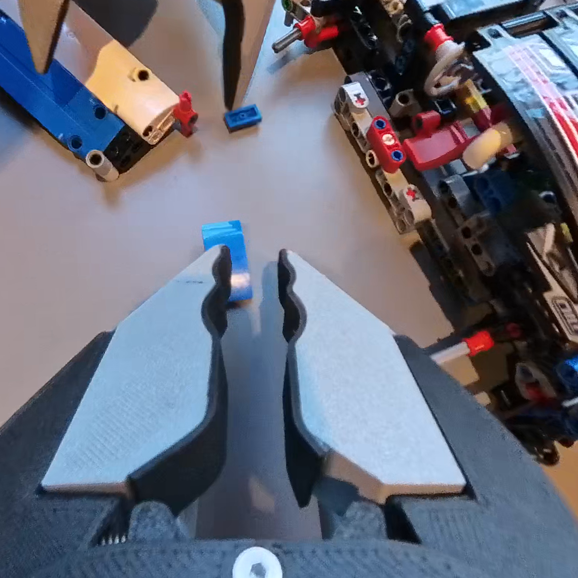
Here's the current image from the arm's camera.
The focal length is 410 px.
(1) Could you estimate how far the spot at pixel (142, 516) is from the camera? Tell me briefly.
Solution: Looking through the camera, the spot at pixel (142, 516) is about 5.7 cm away.
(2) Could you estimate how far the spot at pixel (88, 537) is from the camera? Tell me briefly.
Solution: Looking through the camera, the spot at pixel (88, 537) is about 5.4 cm away.
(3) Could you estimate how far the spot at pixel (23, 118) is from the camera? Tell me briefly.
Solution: Looking through the camera, the spot at pixel (23, 118) is about 17.6 cm away.
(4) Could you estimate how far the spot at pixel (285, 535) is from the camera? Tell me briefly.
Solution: Looking through the camera, the spot at pixel (285, 535) is about 14.2 cm away.
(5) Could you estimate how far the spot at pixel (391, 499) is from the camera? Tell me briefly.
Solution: Looking through the camera, the spot at pixel (391, 499) is about 6.4 cm away.
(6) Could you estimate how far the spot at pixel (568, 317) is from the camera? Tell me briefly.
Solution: Looking through the camera, the spot at pixel (568, 317) is about 12.3 cm away.
